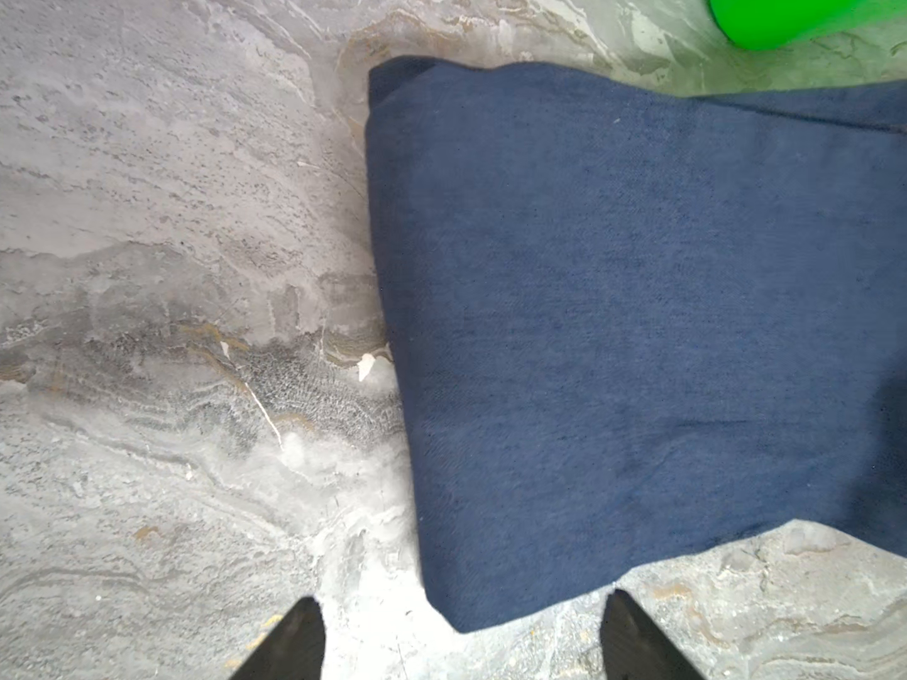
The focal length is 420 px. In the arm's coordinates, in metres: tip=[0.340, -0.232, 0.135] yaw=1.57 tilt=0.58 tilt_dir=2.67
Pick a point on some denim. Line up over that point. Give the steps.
Denim: pixel (731, 321)
Spot straight below the gripper: (386, 497)
Gap right in the picture ≈ 0.156 m
Gap up in the picture ≈ 0.079 m
Picture right, in the arm's axes = (cos(yaw), sin(yaw)) = (cos(1.57), sin(1.57)) = (0.001, 1.000)
Picture up, in the arm's axes = (-sin(yaw), cos(yaw)) = (-1.000, 0.001)
Move = gap right × picture right + gap up × picture up = 0.156 × (0.001, 1.000) + 0.079 × (-1.000, 0.001) = (-0.079, 0.156) m
Target = tip + move = (0.340, -0.232) + (-0.079, 0.156) = (0.261, -0.076) m
Length of the move = √((-0.079)² + 0.156²) = 0.175 m
Lined up before moving (within 0.02 m)? 0.175 ≥ 0.02, so no
